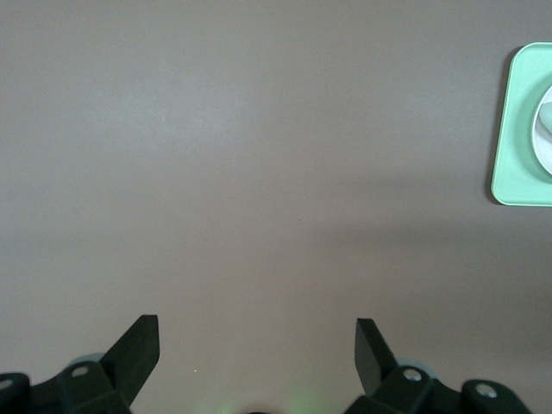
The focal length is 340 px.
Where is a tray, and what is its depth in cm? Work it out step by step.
Pixel: (522, 183)
Endpoints: (521, 49), (521, 204)
Size in the image = 204 - 49 = 155 px
Real size: about 25.9 cm
Distance from the camera = focal length * real size / size in the image = 340 * 25.9 / 155 = 56.8 cm
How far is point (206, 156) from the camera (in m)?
0.599
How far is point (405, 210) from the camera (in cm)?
60.5
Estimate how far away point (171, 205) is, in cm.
61.8
